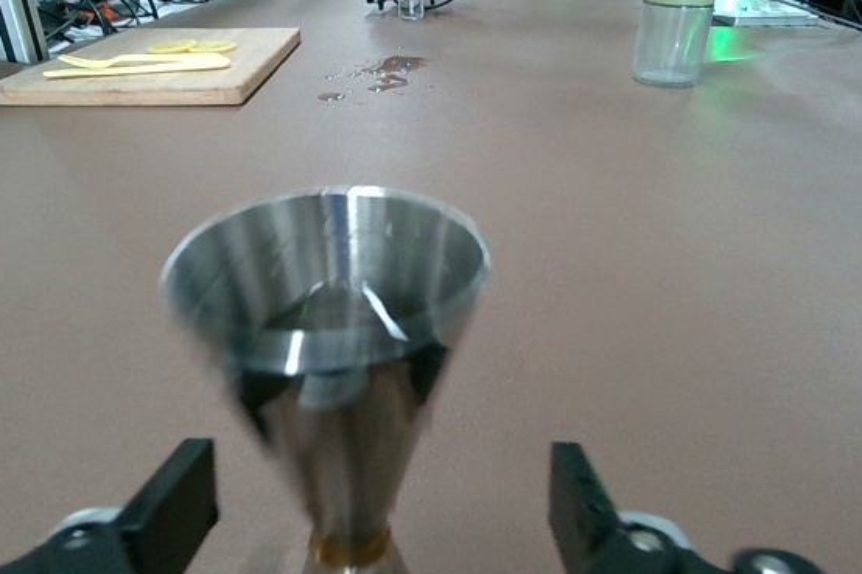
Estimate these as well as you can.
Q: Depth estimate for the jigger located at 329,299, please.
A: 7.0 inches
B: 4.5 inches
A: B: 4.5 inches
Q: Measure the sideways offset of the jigger located at 329,299 from the jaws.
A: 0.3 inches to the left
